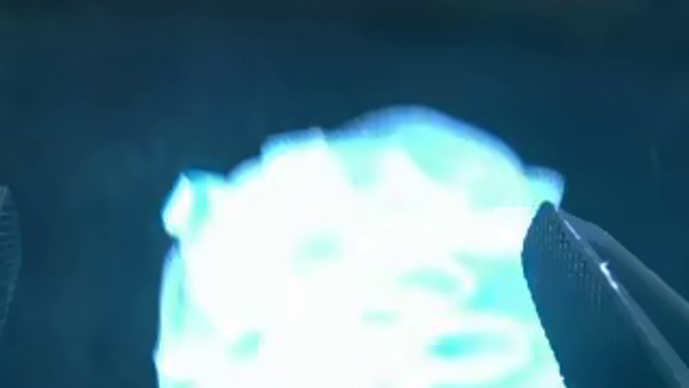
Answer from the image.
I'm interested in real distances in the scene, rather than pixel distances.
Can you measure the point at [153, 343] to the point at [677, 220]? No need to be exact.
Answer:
approximately 22 cm
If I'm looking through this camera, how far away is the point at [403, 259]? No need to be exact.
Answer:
approximately 27 cm
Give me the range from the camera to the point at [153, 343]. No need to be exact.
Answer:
approximately 25 cm
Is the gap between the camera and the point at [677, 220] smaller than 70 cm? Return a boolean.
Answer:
true
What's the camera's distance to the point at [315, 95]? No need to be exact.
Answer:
approximately 27 cm
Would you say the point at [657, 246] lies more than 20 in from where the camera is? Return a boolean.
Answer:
false
